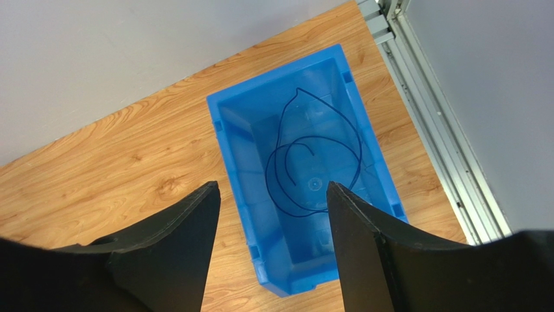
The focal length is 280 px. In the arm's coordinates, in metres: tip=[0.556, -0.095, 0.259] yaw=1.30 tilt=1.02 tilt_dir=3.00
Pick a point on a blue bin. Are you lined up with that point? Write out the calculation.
Blue bin: pixel (295, 133)
Going straight down, the gripper lands at: (310, 189)
Offset right in the image: about -0.019 m
Offset up in the image: about 0.078 m
Image right, in the arm's axes = (cos(yaw), sin(yaw)) = (cos(1.30), sin(1.30)) = (0.267, 0.964)
Image up, in the arm's axes = (-sin(yaw), cos(yaw)) = (-0.964, 0.267)
Move = offset right * image right + offset up * image up = -0.019 * (0.267, 0.964) + 0.078 * (-0.964, 0.267) = (-0.080, 0.003) m
Target = tip + move = (0.556, -0.095) + (-0.080, 0.003) = (0.476, -0.092) m
Distance to move = sqrt((-0.080)^2 + 0.003^2) = 0.080 m
Lined up (within 0.02 m)? 0.080 >= 0.02, so no
